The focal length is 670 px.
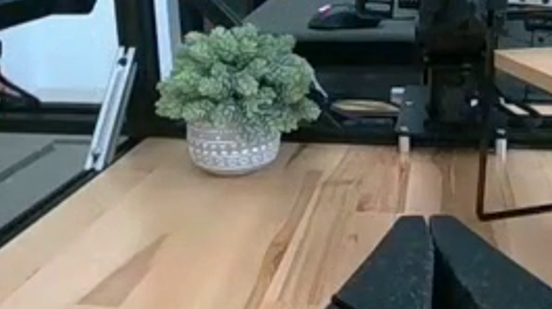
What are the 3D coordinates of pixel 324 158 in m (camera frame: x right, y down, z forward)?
(0.055, 0.004, 0.733)

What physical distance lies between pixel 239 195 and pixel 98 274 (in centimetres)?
16.5

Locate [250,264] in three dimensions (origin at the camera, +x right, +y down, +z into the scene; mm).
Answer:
(-17, 83, 523)

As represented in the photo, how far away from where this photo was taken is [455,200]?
0.611 metres

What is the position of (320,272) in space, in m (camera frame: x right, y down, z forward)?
(0.035, 0.087, 0.502)

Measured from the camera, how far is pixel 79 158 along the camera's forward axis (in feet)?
2.583

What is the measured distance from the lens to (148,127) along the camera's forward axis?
0.821 metres

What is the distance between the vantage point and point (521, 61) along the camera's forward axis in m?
0.474

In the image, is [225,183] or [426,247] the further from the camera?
[225,183]

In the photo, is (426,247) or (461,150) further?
(461,150)

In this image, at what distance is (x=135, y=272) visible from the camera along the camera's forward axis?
1.712 ft

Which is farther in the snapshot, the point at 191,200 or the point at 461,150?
the point at 461,150

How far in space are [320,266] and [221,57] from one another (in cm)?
24.1

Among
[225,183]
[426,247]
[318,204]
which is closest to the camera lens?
[426,247]

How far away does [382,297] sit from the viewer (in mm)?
75

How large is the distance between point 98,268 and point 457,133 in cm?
40.9

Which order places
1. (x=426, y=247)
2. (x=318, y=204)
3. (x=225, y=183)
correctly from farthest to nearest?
(x=225, y=183)
(x=318, y=204)
(x=426, y=247)

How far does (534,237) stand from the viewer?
53.0 cm

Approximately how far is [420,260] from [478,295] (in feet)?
0.040

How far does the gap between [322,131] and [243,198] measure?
180mm

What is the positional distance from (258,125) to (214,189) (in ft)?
0.248

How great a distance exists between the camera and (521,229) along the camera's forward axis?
0.547 meters

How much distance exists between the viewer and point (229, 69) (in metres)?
0.647
